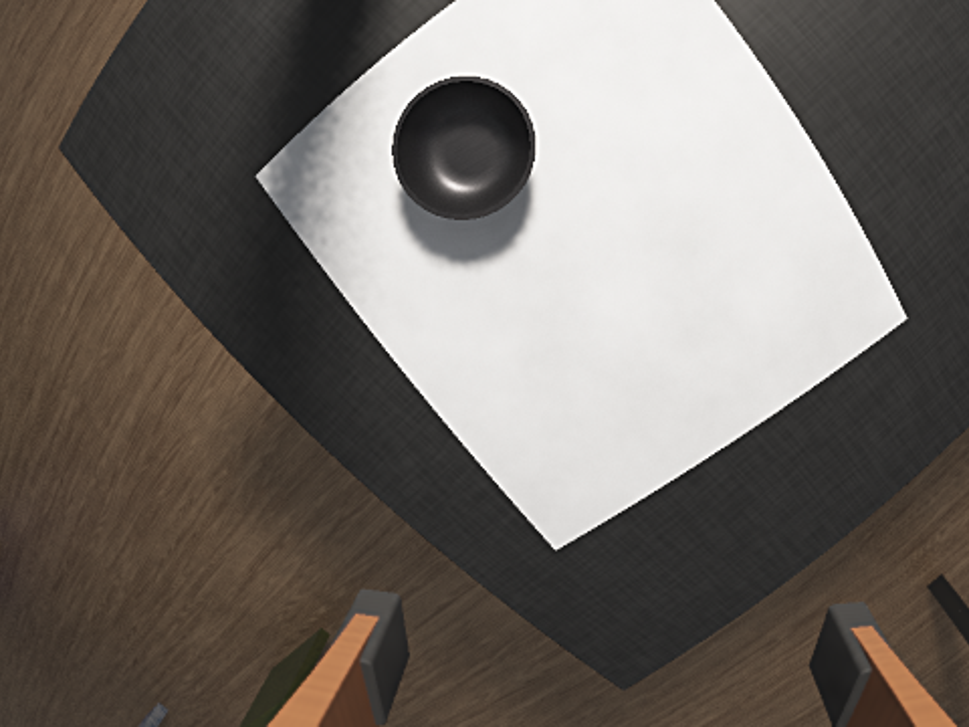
**On the wrist camera, does the arm need to shift up or down to be pointed dead at the bowl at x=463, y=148?**
up

**How far do the fingertips need to slide left or right to match up with the bowl (centimeters)?**
left 8.1 centimetres

**Sideways move to line up with the surface at x=463, y=283, please. Answer in centimeters.**
left 8.4 centimetres

**Tell me whether the jaws would still fall short of the bowl once pushed 60 centimetres along their axis. True or false?**
false

